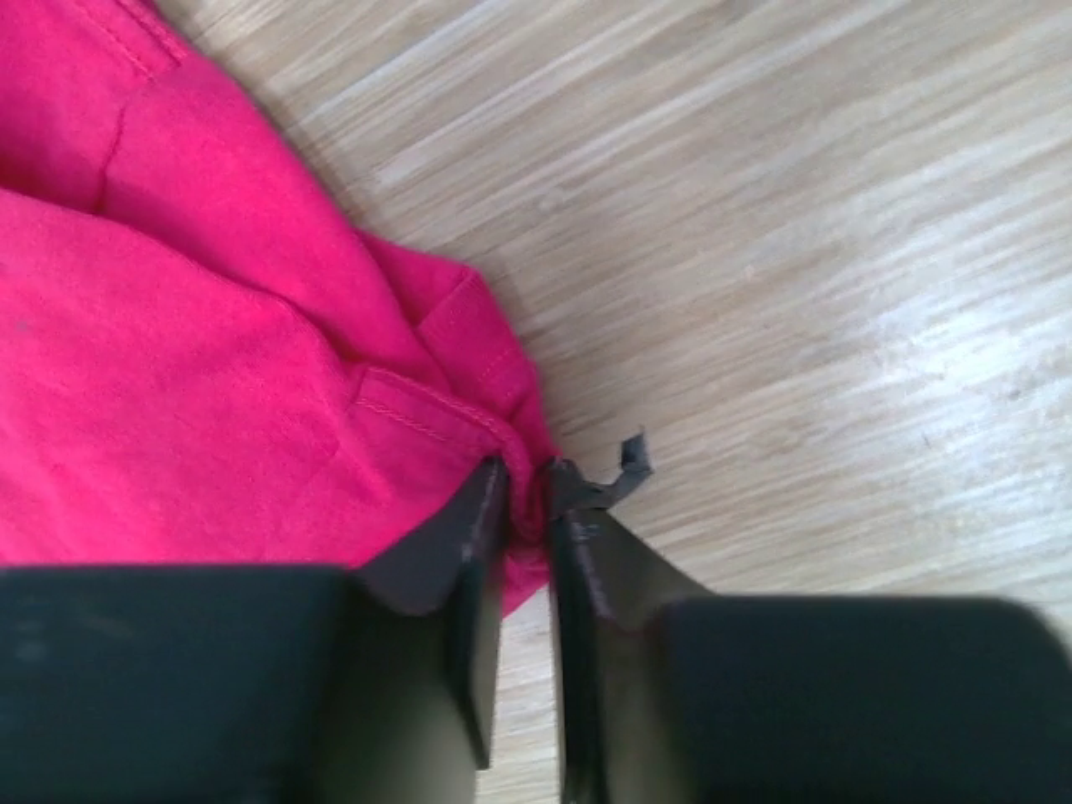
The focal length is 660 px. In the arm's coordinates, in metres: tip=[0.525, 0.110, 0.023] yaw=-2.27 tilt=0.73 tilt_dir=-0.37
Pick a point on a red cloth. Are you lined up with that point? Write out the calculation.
Red cloth: pixel (243, 377)
Going straight down, the gripper lands at: (526, 480)
Gap right in the image ≈ -0.070 m
Gap up in the image ≈ 0.021 m
Image right, in the arm's axes = (cos(yaw), sin(yaw)) = (cos(-2.27), sin(-2.27)) = (-0.644, -0.765)
Image up, in the arm's axes = (-sin(yaw), cos(yaw)) = (0.765, -0.644)
Move = gap right × image right + gap up × image up = -0.070 × (-0.644, -0.765) + 0.021 × (0.765, -0.644) = (0.061, 0.040) m
New position = tip + move = (0.525, 0.110) + (0.061, 0.040) = (0.586, 0.150) m
Length of the move = √(0.061² + 0.040²) = 0.073 m
Lined up (within 0.02 m)? 0.073 ≥ 0.02, so no
